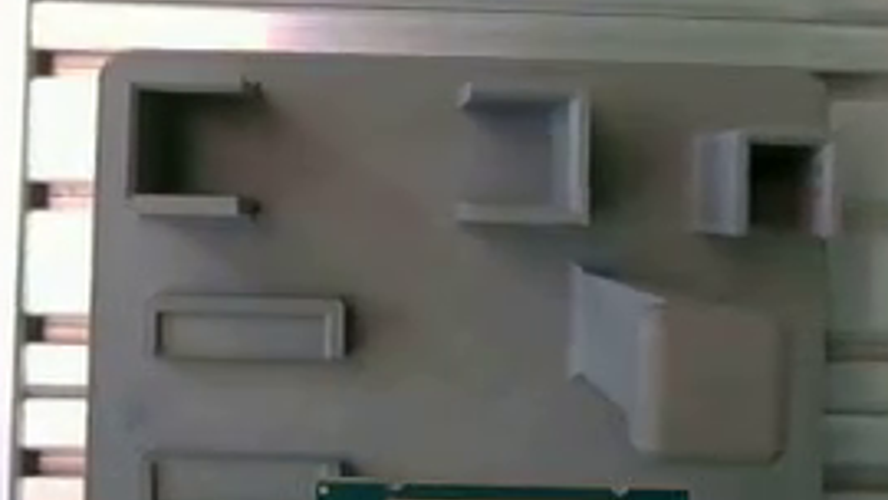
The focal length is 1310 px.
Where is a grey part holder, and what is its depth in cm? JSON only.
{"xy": [448, 383], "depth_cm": 38.5}
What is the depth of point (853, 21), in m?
0.399
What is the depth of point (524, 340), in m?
0.386
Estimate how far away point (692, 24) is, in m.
0.397
